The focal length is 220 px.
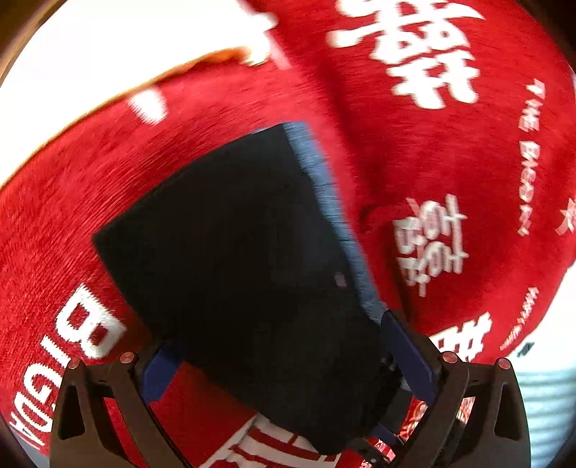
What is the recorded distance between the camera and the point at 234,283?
0.132 m

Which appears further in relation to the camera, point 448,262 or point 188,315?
point 448,262

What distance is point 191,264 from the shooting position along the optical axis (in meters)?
0.112

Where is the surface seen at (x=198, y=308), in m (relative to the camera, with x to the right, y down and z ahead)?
(-0.051, 0.036, 0.115)

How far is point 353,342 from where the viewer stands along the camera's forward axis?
242mm

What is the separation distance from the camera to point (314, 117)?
0.740 ft

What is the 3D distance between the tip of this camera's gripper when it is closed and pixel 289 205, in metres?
0.072

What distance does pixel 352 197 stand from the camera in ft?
0.952

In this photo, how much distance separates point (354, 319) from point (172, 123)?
0.258 meters

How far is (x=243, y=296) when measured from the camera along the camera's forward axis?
0.136m

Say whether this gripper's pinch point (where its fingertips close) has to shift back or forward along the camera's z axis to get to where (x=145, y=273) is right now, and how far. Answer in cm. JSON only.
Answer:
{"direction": "back", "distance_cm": 3.6}

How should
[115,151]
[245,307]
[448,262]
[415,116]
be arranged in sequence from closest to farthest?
[115,151]
[245,307]
[415,116]
[448,262]

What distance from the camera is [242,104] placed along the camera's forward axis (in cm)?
15.0

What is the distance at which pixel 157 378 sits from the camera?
0.217 ft

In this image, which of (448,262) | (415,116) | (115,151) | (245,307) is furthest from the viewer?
(448,262)

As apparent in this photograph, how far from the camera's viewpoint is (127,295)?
0.087 meters

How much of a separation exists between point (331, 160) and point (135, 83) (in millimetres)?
220

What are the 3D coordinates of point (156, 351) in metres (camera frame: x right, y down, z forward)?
(-0.055, 0.045, 0.074)

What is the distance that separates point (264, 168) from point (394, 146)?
0.591 ft

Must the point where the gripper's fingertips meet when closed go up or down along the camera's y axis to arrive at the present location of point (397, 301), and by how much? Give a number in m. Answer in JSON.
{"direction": "down", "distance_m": 0.080}

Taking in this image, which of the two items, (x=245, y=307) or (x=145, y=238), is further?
(x=245, y=307)

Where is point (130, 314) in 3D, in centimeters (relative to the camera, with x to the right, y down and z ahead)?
(-8.6, 3.8, 9.4)

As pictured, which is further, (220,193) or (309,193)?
(309,193)

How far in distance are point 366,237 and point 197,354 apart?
0.915 feet

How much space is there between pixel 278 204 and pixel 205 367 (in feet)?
0.393

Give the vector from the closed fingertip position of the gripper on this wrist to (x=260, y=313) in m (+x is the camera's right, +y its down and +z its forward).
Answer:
(-0.019, 0.012, 0.015)

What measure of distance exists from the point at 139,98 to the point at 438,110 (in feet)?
0.932
